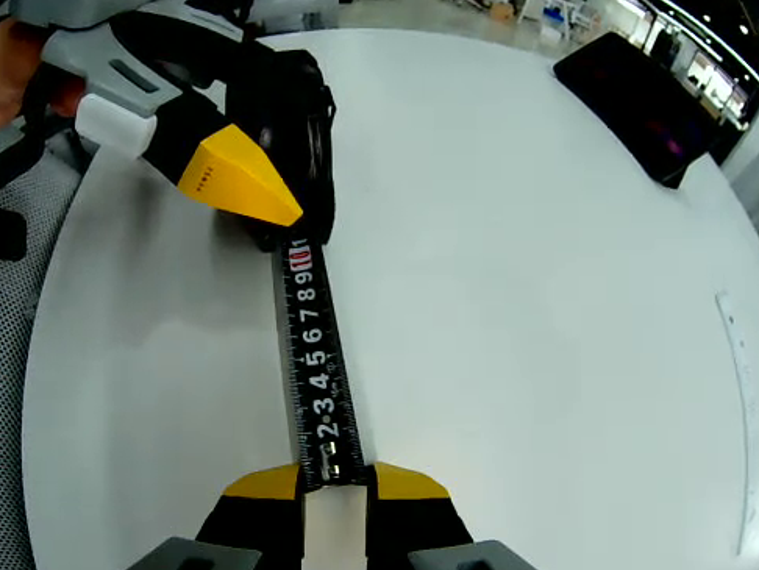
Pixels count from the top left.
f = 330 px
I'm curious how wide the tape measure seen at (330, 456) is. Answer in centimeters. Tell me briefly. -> Approximately 2.2 cm.
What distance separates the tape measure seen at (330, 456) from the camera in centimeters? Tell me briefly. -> It's about 10.9 cm away.
